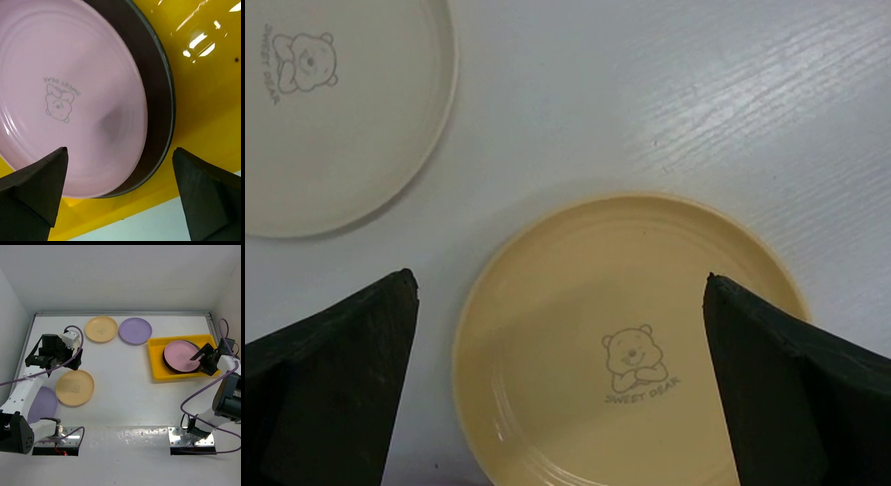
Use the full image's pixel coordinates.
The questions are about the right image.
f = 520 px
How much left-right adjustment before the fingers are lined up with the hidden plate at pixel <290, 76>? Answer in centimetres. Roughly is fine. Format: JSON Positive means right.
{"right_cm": -16}
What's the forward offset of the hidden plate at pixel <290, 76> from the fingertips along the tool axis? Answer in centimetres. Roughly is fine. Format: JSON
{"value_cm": 17}
